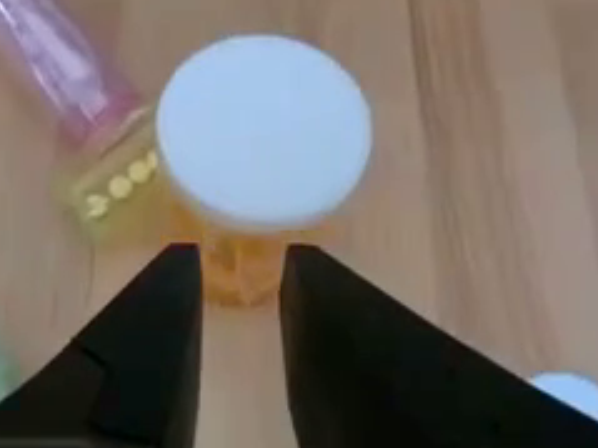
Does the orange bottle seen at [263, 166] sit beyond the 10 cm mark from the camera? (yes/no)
Yes
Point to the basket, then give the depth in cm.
Not found
